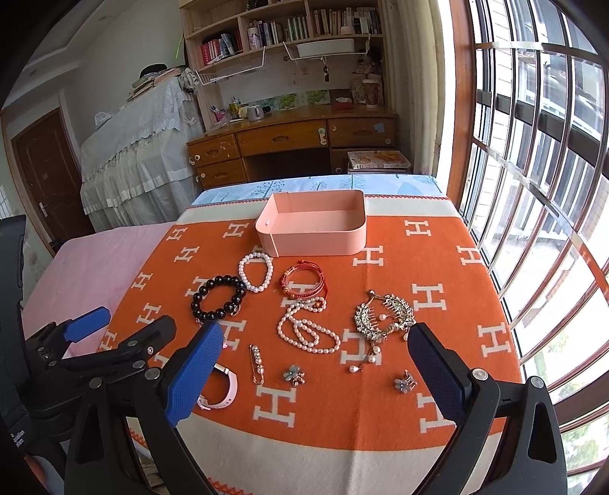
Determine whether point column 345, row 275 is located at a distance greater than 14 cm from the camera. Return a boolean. True
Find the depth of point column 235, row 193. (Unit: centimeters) Around 58.4 cm
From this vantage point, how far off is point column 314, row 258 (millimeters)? Around 363 mm
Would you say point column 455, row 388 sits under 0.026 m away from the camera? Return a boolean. False
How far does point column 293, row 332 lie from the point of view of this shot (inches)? Around 10.8 in
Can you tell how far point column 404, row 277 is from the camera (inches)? Around 12.2 in
